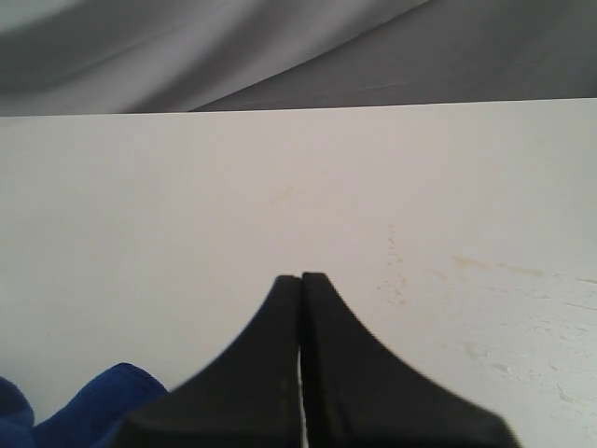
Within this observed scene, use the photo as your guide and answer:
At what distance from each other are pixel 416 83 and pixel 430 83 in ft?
0.114

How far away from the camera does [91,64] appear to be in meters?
1.150

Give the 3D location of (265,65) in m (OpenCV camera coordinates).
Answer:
(-0.078, -0.338, 1.133)

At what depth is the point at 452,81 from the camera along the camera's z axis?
1159 mm

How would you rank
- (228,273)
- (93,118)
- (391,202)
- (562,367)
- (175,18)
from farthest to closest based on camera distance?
(175,18), (93,118), (391,202), (228,273), (562,367)

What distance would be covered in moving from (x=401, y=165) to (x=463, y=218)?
0.114 meters

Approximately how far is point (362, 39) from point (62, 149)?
744 millimetres

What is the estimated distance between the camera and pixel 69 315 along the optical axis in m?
0.365

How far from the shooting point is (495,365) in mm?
303

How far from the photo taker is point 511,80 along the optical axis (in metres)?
1.154

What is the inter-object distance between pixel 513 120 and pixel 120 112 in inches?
37.34

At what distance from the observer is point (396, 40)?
3.616 feet

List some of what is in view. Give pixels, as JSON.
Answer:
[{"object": "blue cloth", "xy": [65, 411]}]

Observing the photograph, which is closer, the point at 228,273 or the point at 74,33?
the point at 228,273

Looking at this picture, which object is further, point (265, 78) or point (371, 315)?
point (265, 78)

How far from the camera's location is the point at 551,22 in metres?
1.072

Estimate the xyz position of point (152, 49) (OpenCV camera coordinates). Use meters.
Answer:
(-0.350, -0.374, 1.122)

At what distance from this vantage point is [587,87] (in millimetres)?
1149
